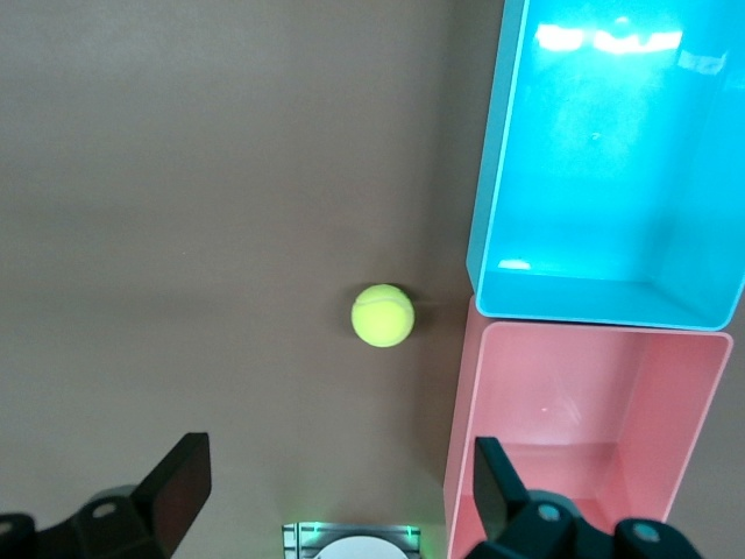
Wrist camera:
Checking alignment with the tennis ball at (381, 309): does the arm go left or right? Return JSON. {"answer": "right"}
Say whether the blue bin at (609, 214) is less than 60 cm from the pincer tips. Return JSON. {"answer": true}
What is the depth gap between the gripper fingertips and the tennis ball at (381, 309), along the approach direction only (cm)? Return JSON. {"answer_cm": 30.5}
